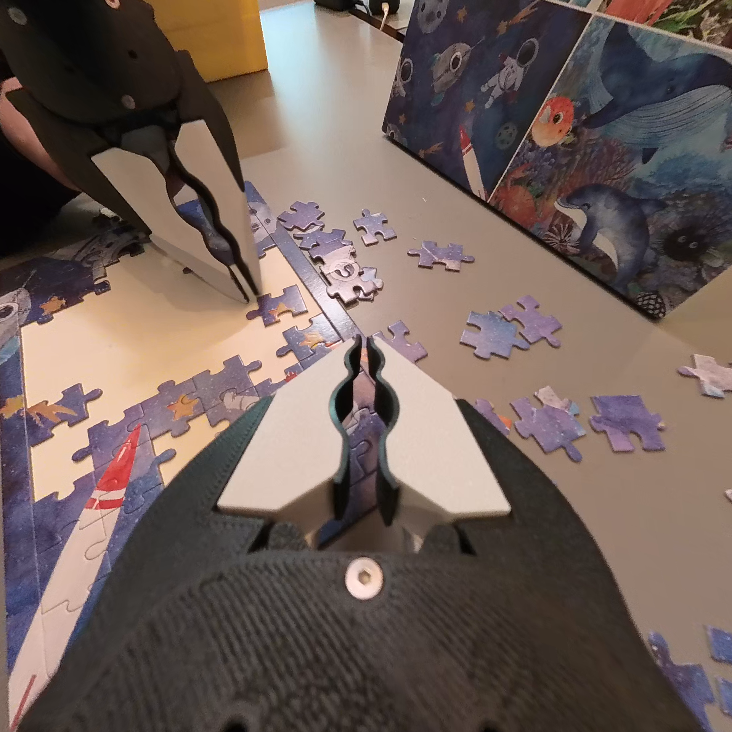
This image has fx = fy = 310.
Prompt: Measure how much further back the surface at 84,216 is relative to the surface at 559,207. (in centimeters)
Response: 5.3 cm

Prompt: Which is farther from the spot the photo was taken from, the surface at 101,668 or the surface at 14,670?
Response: The surface at 14,670

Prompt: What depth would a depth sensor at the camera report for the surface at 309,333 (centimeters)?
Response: 20.8 cm

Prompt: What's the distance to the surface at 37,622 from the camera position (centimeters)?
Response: 13.8 cm

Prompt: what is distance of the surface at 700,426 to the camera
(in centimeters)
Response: 16.9 cm

